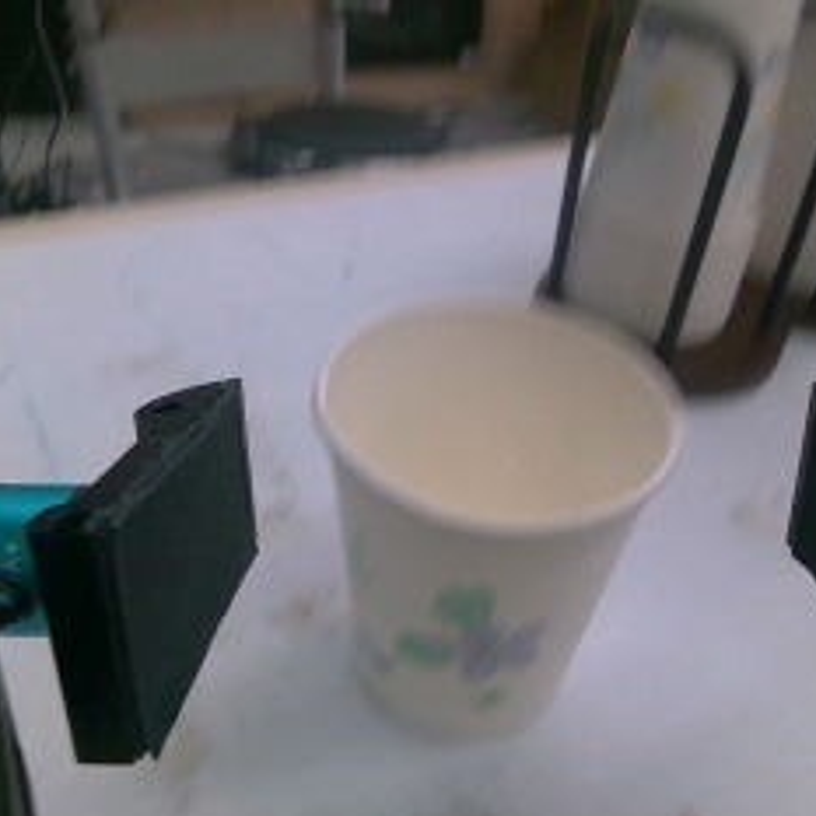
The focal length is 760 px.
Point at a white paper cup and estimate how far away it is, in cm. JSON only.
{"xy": [499, 411], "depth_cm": 17.6}
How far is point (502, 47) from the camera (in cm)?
277.5
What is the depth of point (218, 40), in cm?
172.0
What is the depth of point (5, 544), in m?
0.076
